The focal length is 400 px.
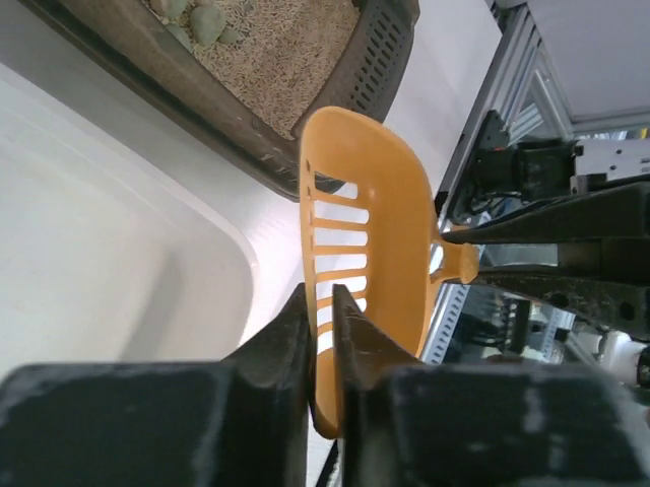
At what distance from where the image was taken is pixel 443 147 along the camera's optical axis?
55.5cm

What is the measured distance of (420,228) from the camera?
190 mm

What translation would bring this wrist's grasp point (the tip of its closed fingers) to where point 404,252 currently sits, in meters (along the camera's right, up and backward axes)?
(0.040, 0.015, -0.046)

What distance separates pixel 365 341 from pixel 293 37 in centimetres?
35.8

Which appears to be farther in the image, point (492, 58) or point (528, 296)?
point (492, 58)

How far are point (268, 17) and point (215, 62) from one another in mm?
72

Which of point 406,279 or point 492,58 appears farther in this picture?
point 492,58

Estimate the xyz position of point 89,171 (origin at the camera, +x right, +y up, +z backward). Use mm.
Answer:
(-167, 51, -274)

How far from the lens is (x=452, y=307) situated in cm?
59.6

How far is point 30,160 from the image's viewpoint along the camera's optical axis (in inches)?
10.31

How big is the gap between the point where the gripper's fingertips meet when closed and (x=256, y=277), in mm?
153

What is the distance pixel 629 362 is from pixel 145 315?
3.658 feet

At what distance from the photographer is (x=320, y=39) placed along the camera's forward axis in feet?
1.267

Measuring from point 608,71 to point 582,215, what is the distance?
724 millimetres

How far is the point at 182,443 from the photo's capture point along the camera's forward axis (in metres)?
0.031

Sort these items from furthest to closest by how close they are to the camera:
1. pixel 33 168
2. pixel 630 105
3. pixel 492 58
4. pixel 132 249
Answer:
pixel 630 105 > pixel 492 58 > pixel 132 249 > pixel 33 168

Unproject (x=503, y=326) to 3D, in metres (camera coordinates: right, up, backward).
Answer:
(0.310, -0.145, -0.696)

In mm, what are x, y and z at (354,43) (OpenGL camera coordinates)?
(24, 180, -351)

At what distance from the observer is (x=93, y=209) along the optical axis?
28.9cm

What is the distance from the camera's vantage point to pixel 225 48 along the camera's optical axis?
0.341 meters

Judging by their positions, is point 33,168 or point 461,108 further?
point 461,108

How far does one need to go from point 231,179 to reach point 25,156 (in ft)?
0.493

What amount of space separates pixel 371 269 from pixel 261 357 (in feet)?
0.427

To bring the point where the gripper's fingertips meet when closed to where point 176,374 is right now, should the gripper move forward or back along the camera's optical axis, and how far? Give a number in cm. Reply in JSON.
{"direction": "back", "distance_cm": 11.6}

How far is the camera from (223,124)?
27.4 centimetres

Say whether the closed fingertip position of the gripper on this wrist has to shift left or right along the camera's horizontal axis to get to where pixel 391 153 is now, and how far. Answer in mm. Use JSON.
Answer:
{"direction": "right", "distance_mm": 31}

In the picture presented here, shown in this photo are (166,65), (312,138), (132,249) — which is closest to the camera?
(312,138)
